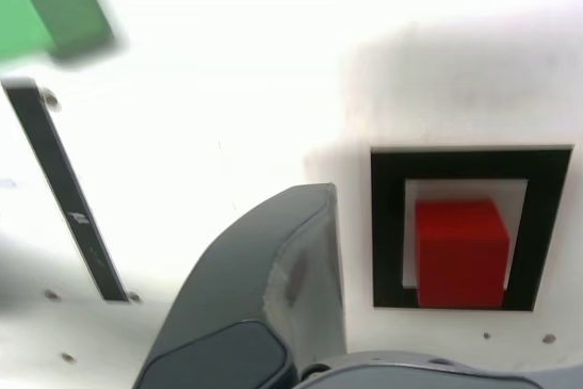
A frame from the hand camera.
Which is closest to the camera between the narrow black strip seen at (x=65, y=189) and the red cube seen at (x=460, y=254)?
The red cube
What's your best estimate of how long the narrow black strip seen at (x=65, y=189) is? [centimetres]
14.8 centimetres
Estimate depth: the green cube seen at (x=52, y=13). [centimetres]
16.4 centimetres
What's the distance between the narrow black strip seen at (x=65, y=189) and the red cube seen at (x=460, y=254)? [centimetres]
22.7 centimetres
